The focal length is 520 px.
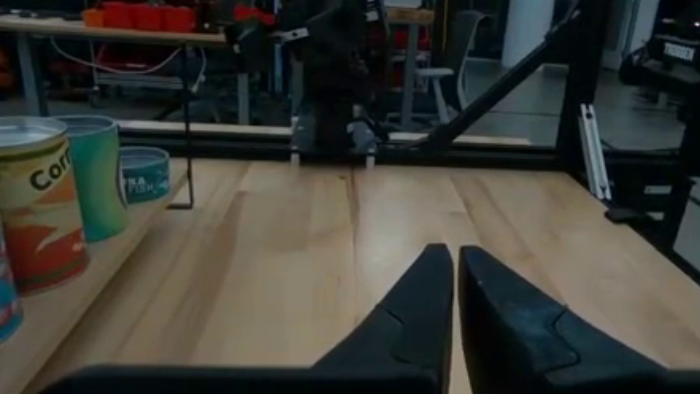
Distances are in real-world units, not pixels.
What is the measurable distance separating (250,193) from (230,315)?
0.253 m

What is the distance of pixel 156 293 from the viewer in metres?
0.443

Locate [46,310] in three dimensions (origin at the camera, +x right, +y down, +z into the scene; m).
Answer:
(-0.185, 0.070, 0.342)

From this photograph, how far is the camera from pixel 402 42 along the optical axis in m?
2.811

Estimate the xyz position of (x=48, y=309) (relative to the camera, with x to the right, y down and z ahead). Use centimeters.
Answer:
(-18.5, 6.9, 34.4)

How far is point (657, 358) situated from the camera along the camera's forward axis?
37.0 cm

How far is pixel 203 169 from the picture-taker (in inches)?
28.32

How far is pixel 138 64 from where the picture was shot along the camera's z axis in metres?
3.683

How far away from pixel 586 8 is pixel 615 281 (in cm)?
40.4

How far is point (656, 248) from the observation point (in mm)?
540

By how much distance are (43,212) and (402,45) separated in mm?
2689

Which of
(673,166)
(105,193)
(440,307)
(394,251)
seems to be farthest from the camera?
(673,166)

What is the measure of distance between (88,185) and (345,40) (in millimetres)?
279

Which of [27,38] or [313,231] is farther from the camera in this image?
[27,38]

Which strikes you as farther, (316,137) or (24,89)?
(24,89)

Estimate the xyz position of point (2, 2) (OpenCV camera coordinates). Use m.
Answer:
(-2.336, -1.322, 3.754)

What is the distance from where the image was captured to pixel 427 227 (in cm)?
57.2

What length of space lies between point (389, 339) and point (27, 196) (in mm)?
342

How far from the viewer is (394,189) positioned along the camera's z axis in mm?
677

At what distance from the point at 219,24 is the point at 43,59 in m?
1.522

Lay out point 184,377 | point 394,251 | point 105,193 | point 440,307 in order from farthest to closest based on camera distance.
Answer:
point 394,251
point 105,193
point 440,307
point 184,377

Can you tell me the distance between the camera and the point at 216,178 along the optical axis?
2.265 feet

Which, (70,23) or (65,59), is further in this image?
(65,59)
